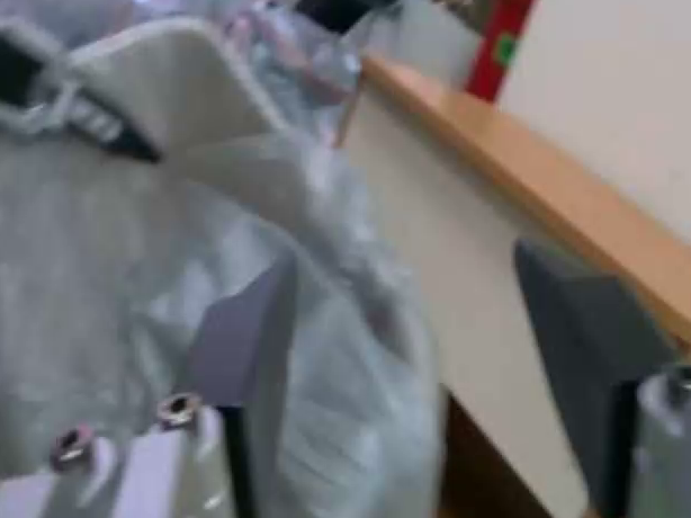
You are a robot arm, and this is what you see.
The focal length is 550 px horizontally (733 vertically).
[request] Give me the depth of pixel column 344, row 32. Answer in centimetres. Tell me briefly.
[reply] It's roughly 176.9 cm from the lens.
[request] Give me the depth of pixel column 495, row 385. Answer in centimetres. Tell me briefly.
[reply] It's roughly 50.4 cm from the lens.
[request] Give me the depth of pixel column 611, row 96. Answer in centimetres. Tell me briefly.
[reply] It's roughly 75.8 cm from the lens.
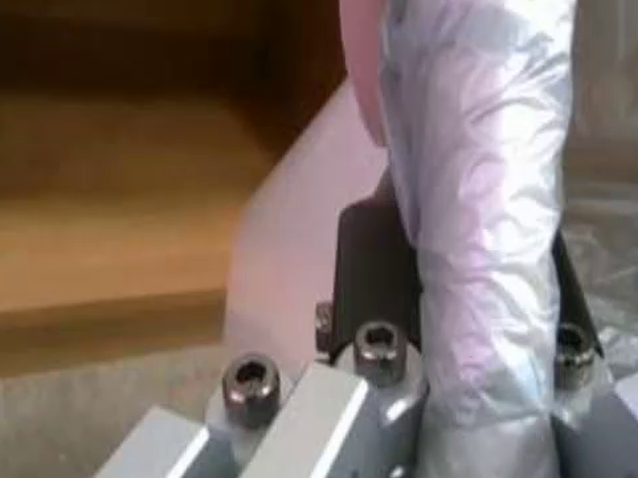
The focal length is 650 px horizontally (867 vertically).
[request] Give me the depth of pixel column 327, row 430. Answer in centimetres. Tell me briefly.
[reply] It's roughly 8.3 cm from the lens.
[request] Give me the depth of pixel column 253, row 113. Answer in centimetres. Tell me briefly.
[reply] It's roughly 67.2 cm from the lens.
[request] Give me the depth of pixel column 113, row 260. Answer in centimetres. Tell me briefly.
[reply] It's roughly 51.1 cm from the lens.
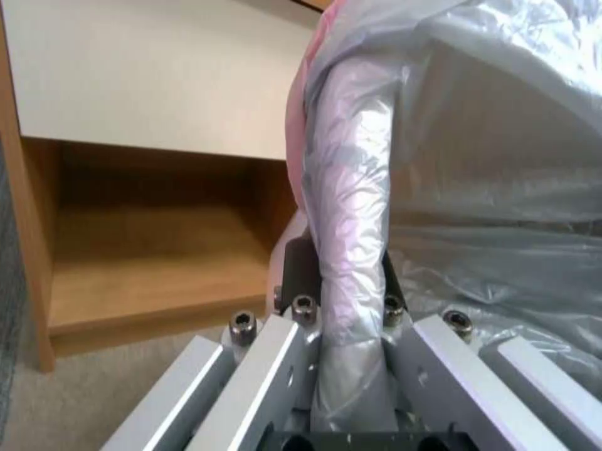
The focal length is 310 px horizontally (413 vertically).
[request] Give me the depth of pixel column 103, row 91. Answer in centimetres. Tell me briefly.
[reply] It's roughly 28.9 cm from the lens.
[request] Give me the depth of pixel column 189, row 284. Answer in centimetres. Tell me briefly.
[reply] It's roughly 51.1 cm from the lens.
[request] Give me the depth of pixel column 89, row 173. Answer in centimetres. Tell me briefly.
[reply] It's roughly 58.9 cm from the lens.
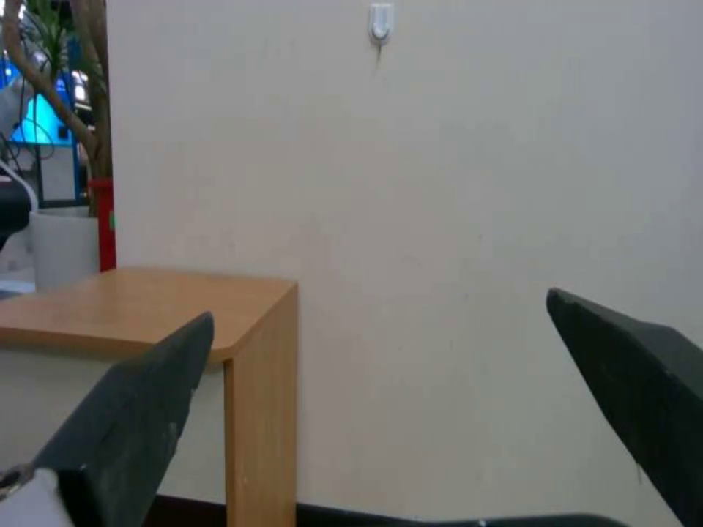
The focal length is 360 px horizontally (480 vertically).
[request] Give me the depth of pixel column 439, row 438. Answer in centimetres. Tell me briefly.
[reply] It's roughly 80.2 cm from the lens.
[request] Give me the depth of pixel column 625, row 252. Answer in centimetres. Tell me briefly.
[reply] It's roughly 70.7 cm from the lens.
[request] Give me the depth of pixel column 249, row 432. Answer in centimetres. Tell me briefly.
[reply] It's roughly 51.0 cm from the lens.
